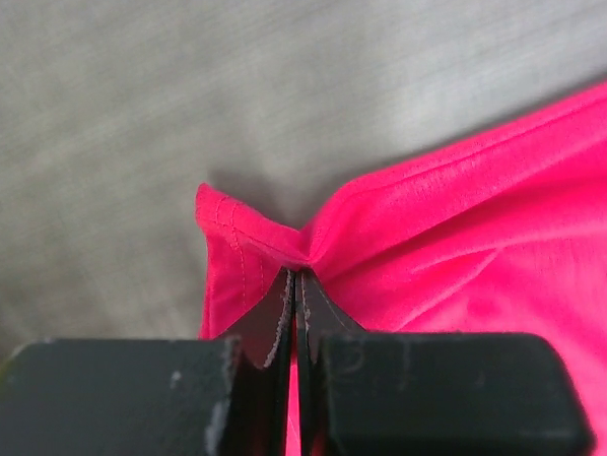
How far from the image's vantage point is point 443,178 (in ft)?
0.439

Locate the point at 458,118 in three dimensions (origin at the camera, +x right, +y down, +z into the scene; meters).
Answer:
(0.051, -0.036, 0.131)

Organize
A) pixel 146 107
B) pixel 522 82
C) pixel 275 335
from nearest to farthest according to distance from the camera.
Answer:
pixel 275 335
pixel 522 82
pixel 146 107

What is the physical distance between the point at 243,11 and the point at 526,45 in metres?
0.092

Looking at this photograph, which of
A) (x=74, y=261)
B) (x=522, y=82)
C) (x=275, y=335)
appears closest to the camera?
(x=275, y=335)

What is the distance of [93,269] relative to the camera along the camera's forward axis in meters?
0.167

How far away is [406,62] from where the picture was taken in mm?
129

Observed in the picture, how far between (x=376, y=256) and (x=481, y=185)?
43 millimetres

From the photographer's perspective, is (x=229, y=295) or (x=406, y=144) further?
(x=229, y=295)

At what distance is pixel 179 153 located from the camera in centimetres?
14.8

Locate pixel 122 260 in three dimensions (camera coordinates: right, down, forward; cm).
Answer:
(-7.5, 1.3, 16.4)

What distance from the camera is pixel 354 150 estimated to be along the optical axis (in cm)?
13.9

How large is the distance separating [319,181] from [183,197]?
0.173ft

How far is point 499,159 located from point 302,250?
73mm

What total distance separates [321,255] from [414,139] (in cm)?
5.1

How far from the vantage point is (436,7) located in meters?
0.123

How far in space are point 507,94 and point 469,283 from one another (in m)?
0.066

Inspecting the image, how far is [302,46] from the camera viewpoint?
132mm

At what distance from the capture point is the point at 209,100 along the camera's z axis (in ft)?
0.464

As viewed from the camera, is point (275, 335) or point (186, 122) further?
point (186, 122)

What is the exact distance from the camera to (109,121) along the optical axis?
14.9 cm

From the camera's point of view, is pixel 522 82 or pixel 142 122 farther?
pixel 142 122

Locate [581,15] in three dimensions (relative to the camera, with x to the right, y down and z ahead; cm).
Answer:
(8.4, -6.4, 11.8)
